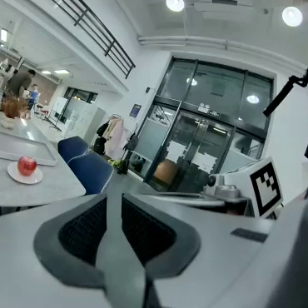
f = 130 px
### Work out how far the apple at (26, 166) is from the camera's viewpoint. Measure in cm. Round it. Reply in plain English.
The z-distance from the camera to the apple at (26, 166) is 32 cm.

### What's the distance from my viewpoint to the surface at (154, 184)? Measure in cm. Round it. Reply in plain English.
The picture puts the surface at (154, 184) at a depth of 368 cm.

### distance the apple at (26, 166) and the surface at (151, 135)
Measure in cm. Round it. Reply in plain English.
The real-world distance between the apple at (26, 166) and the surface at (151, 135) is approximately 358 cm.

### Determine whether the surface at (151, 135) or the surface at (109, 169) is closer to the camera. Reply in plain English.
Of the surface at (151, 135) and the surface at (109, 169), the camera is closer to the surface at (109, 169).

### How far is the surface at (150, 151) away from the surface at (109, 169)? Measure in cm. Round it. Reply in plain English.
A straight line from the surface at (150, 151) to the surface at (109, 169) would be 296 cm long.

